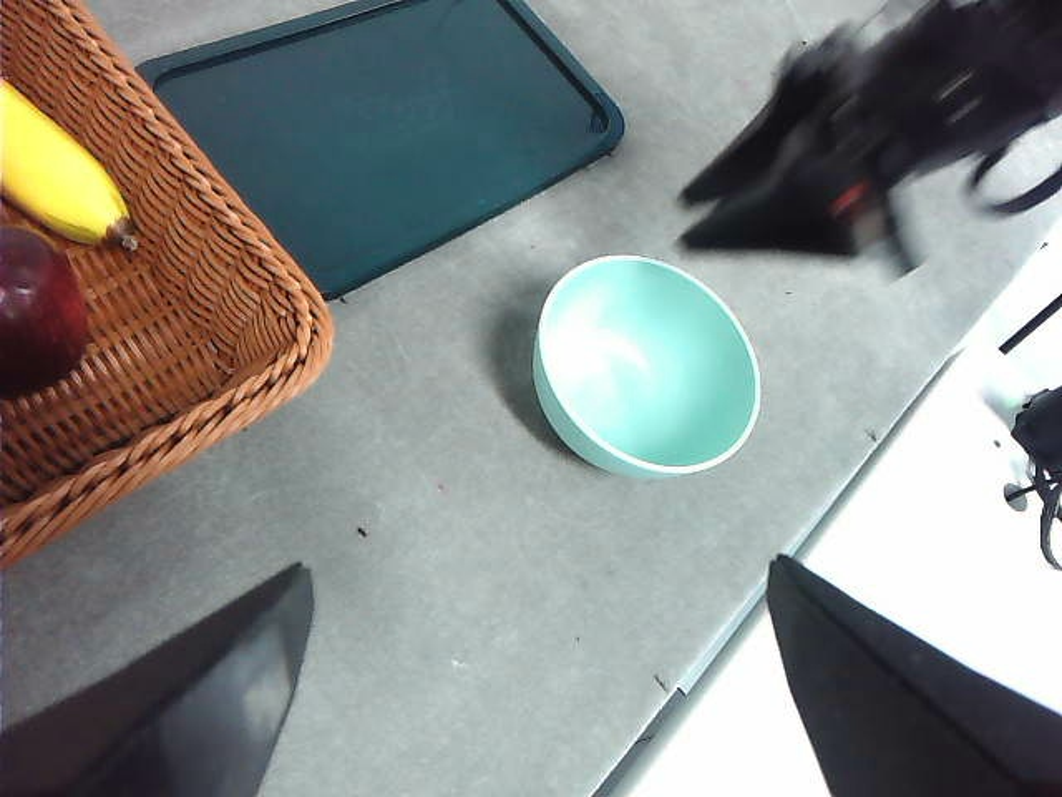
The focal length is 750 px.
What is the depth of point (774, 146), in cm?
36.7
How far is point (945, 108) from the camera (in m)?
0.31
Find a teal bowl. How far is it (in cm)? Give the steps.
Location: (646, 367)
Opposite edges: (531, 366), (757, 366)
Apparent span = 757 - 531 = 226 px
True span: about 12.3 cm
Depth = focal length * true span / apparent span = 750 * 12.3 / 226 = 40.8 cm
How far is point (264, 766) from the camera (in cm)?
10.7
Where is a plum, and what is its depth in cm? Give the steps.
Location: (32, 309)
Opposite edges: (44, 241), (44, 387)
Apparent span = 387 - 241 = 146 px
True span: about 5.7 cm
Depth = focal length * true span / apparent span = 750 * 5.7 / 146 = 29.3 cm
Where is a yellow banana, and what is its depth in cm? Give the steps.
Location: (60, 176)
Opposite edges: (17, 206), (74, 139)
Apparent span = sqrt((74 - 17)^2 + (206 - 139)^2) = 88 px
True span: about 3.7 cm
Depth = focal length * true span / apparent span = 750 * 3.7 / 88 = 31.5 cm
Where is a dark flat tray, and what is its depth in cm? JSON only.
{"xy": [384, 125], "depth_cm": 44.1}
